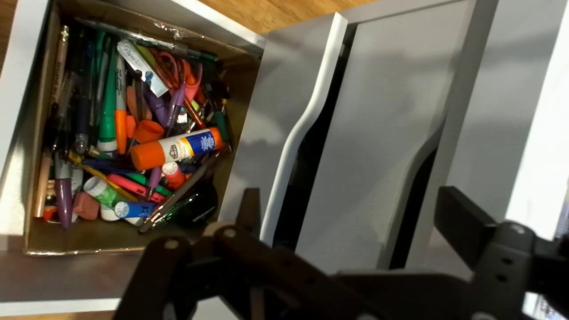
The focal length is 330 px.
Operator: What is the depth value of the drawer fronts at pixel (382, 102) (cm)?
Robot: 25 cm
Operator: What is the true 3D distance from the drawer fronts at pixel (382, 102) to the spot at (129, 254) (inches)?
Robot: 14 in
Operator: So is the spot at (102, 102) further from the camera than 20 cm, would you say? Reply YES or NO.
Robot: YES
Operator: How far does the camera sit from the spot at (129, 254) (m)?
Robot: 0.41 m
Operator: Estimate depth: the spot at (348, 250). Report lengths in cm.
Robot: 24 cm
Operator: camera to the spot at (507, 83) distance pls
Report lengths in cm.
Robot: 17 cm
